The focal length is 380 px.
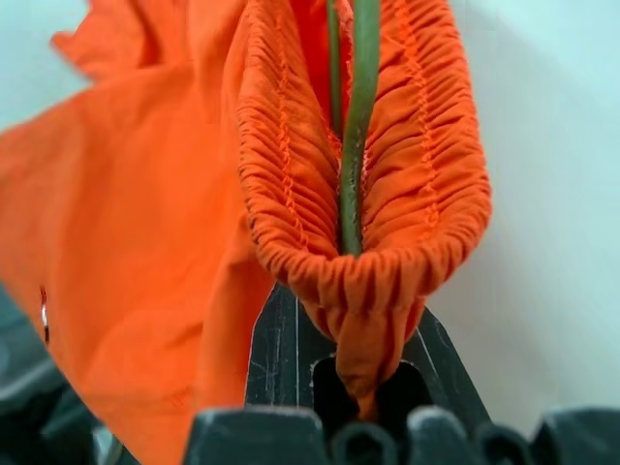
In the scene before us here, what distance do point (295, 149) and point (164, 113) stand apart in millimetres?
188

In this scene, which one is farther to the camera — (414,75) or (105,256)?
(105,256)

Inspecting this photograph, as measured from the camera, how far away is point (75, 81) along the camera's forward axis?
10.78 inches

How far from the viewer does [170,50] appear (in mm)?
251

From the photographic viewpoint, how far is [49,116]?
23.8cm

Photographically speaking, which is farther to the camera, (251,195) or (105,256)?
(105,256)

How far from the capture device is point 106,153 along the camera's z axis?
0.758 feet

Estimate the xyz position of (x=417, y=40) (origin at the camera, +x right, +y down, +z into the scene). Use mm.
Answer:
(22, -38, 76)

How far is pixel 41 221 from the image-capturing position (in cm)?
22.8

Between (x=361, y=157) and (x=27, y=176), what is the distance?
0.247 meters

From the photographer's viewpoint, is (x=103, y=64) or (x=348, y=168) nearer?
(x=348, y=168)

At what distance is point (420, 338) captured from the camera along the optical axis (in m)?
0.062

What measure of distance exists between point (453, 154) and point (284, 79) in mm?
40

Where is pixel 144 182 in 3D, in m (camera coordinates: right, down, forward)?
(-0.095, -0.028, 0.224)

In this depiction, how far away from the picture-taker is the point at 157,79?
0.236m

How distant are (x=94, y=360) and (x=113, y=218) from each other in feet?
0.260

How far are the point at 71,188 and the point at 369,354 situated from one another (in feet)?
0.753

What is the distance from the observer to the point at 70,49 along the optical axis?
28.3cm

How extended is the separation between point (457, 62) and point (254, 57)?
4.1cm

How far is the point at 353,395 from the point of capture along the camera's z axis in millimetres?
61

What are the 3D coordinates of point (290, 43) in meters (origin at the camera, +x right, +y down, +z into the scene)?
(-0.004, -0.044, 0.088)
